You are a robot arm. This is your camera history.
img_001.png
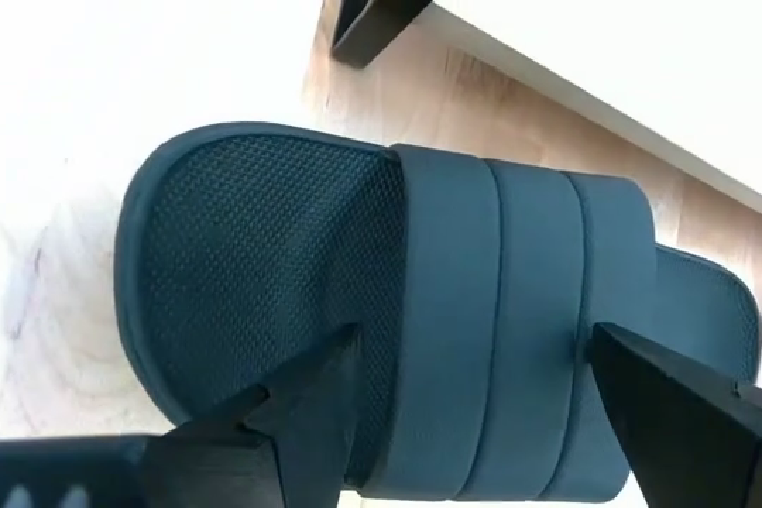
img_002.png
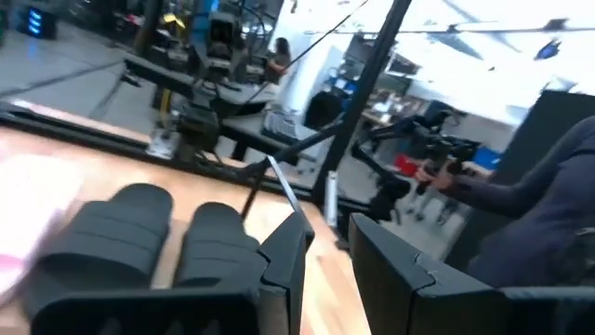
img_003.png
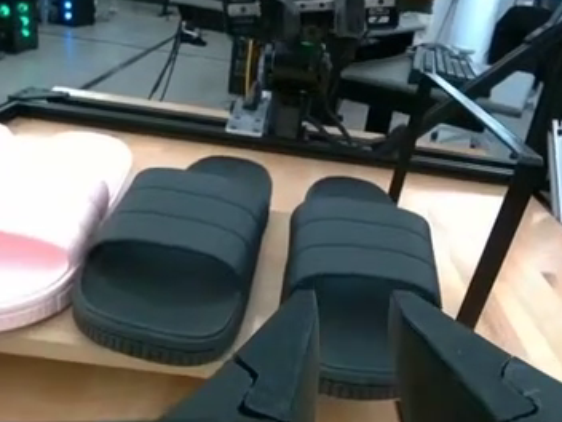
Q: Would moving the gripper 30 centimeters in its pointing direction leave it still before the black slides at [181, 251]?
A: no
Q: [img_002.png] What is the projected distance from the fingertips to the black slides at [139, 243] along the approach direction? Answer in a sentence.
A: The forward offset of the black slides at [139, 243] from the gripper's fingertips along the tool axis is 14.9 centimeters.
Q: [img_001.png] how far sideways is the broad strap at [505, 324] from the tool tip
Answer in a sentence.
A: Compared with the fingertips, the broad strap at [505, 324] sits off to the side by 0.4 centimeters right.
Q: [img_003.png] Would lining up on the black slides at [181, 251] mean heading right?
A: no
